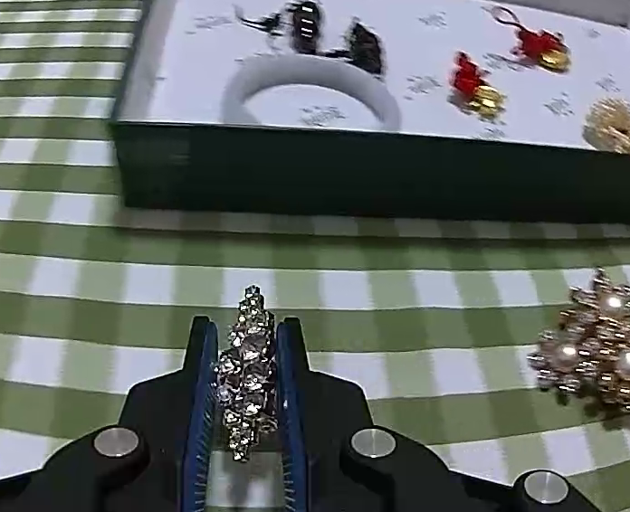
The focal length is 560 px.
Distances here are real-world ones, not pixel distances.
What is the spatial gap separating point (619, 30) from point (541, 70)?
0.450 ft

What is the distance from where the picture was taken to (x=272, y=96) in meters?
0.22

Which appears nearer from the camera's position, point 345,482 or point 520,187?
point 345,482

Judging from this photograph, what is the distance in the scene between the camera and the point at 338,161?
0.16m

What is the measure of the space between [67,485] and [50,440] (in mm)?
69

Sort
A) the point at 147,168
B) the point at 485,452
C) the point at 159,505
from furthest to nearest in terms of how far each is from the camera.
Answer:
the point at 147,168 > the point at 485,452 > the point at 159,505

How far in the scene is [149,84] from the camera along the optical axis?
8.13 inches

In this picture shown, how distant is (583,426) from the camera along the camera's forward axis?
0.14 metres

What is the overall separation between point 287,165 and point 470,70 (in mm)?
118

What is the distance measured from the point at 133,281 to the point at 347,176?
0.233 feet

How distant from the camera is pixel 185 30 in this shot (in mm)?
249

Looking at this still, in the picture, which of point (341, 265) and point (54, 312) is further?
point (341, 265)

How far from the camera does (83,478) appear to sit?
0.06 meters

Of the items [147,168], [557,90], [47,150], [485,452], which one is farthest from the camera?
[557,90]

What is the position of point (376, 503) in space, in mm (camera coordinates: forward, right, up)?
(70, 9, -33)

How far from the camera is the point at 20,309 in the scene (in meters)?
0.14

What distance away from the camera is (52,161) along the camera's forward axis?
182 mm

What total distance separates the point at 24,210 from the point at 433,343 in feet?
0.44

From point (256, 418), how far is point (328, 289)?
5.7cm

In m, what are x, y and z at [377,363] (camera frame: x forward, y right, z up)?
(0.150, 0.017, -0.029)

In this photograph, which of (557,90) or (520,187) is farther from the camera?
(557,90)

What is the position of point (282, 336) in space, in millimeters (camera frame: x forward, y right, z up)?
(110, -6, -16)

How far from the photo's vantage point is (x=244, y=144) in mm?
154
